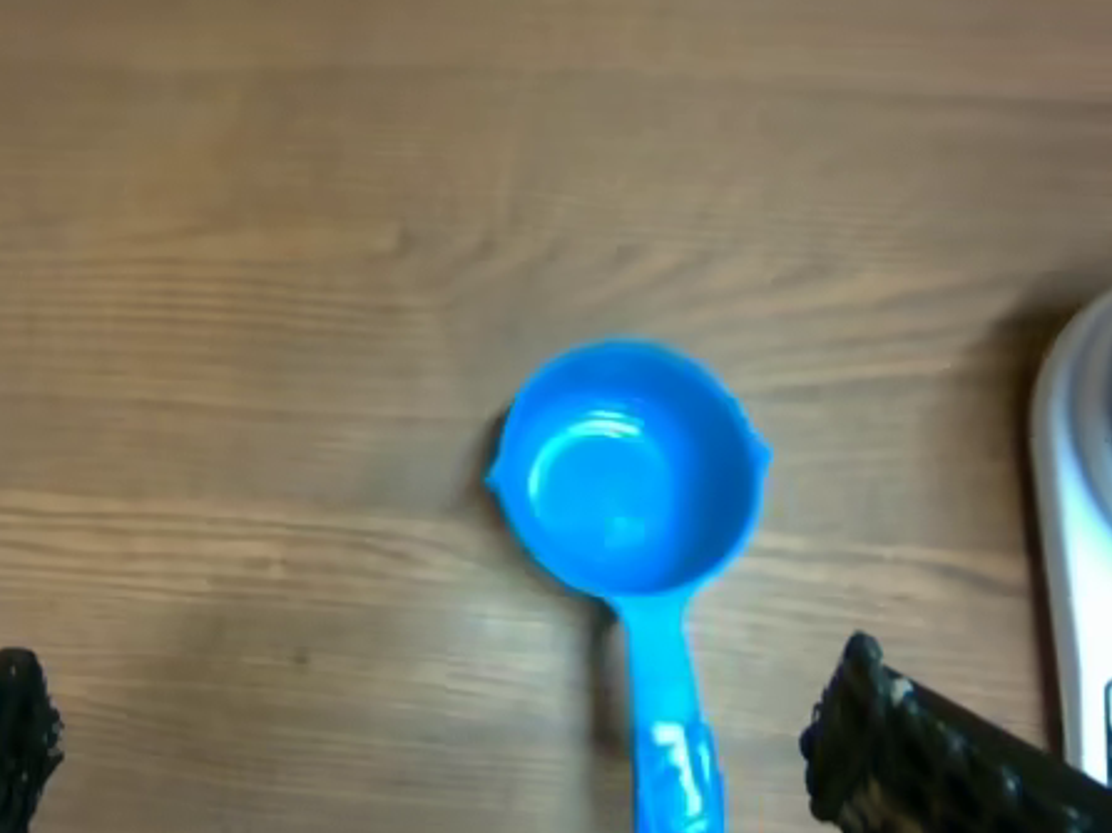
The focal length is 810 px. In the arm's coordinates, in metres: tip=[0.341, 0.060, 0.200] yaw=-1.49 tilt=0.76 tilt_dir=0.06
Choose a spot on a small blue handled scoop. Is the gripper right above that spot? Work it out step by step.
Small blue handled scoop: pixel (630, 461)
Spot straight below the gripper: (435, 674)
Offset right in the image ≈ 0.074 m
Offset up in the image ≈ 0.078 m
Image right, in the arm's axes = (cos(yaw), sin(yaw)) = (cos(-1.49), sin(-1.49)) = (0.081, -0.997)
Image up, in the arm's axes = (-sin(yaw), cos(yaw)) = (0.997, 0.081)
Move = offset right · image right + offset up · image up = 0.074 · (0.081, -0.997) + 0.078 · (0.997, 0.081) = (0.084, -0.067) m
Goal = tip + move = (0.341, 0.060) + (0.084, -0.067) = (0.425, -0.007) m
Length of the move = √(0.084² + (-0.067)²) = 0.107 m
Lined up (within 0.02 m)? 0.107 ≥ 0.02, so no
